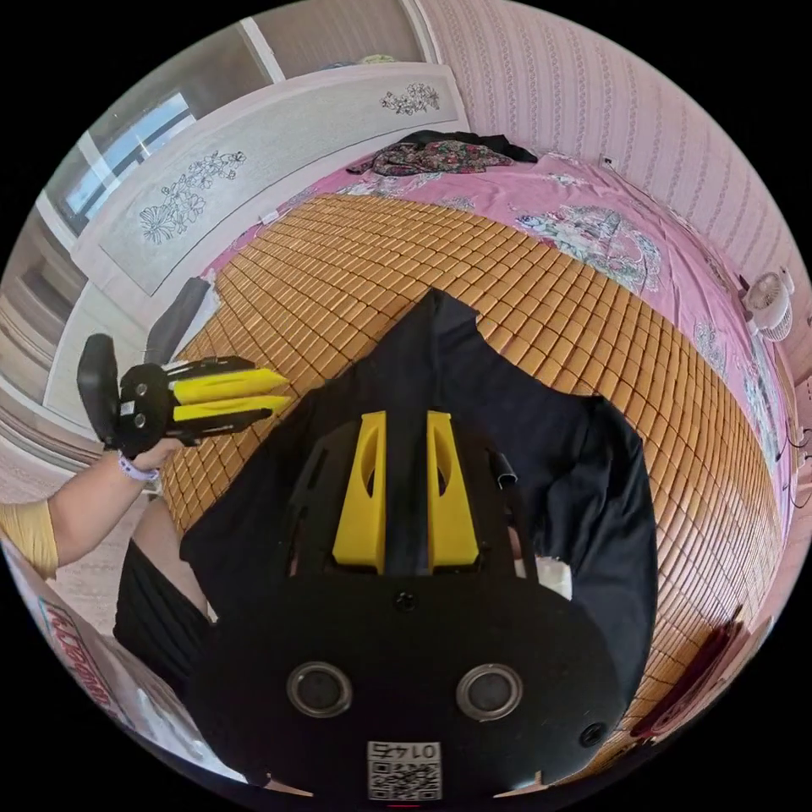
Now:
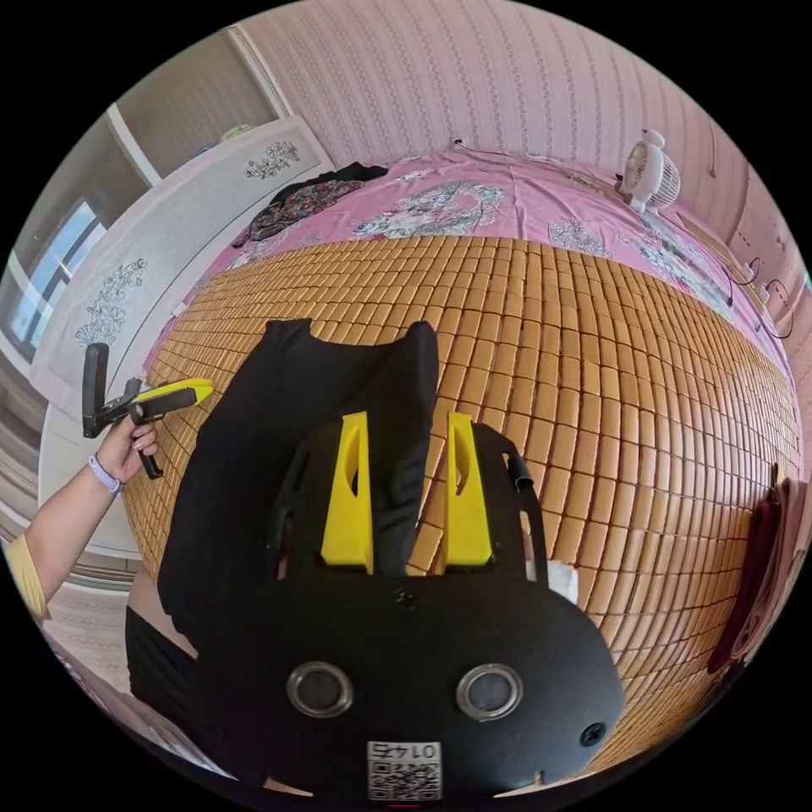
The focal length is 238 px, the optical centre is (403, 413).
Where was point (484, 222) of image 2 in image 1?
[649, 286]
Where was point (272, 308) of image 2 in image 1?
[418, 268]
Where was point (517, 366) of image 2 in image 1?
[654, 466]
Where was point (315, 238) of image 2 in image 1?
[466, 203]
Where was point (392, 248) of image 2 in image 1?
[565, 266]
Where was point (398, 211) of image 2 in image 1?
[564, 220]
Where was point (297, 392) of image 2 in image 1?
[464, 402]
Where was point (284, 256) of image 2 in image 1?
[427, 208]
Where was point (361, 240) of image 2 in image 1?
[529, 236]
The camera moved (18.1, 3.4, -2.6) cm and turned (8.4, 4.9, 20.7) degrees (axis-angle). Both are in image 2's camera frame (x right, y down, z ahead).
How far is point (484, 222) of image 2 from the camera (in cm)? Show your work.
Match in image 1: (649, 286)
Lens distortion: too large to triangulate
Depth: about 37.5 cm
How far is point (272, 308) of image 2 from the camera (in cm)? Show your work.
Match in image 1: (418, 268)
Lens distortion: too large to triangulate
Depth: about 40.7 cm
